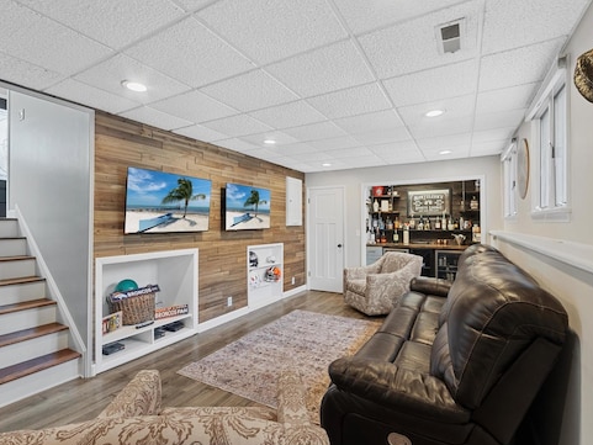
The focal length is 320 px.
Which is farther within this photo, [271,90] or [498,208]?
[498,208]

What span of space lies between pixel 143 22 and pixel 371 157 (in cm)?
398

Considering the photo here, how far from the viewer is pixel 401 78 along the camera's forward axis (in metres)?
2.36

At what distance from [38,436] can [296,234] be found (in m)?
5.59

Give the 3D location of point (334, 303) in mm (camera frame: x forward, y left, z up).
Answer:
(5344, -618, -1364)

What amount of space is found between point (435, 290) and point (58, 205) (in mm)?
4142

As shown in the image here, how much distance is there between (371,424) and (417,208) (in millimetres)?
6371

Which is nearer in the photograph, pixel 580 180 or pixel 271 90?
pixel 580 180

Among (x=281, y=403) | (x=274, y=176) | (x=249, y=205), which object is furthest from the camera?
(x=274, y=176)

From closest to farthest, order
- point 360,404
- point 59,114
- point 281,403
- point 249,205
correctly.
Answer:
point 281,403
point 360,404
point 59,114
point 249,205

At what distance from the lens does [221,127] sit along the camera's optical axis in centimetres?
341

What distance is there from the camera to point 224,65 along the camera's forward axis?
6.90 ft

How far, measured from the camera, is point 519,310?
1266 millimetres

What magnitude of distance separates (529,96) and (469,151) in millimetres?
2138

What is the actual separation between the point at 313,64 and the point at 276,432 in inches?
81.4

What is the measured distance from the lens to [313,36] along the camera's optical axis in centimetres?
181

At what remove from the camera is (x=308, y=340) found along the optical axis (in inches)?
143

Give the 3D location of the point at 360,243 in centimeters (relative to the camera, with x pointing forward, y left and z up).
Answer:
(609, -118, -40)

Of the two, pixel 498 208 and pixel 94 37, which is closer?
pixel 94 37

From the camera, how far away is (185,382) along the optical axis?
8.66 feet

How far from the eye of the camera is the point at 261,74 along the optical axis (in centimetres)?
225

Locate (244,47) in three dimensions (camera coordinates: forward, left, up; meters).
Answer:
(1.90, 0.31, 1.03)

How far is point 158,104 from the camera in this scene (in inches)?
108
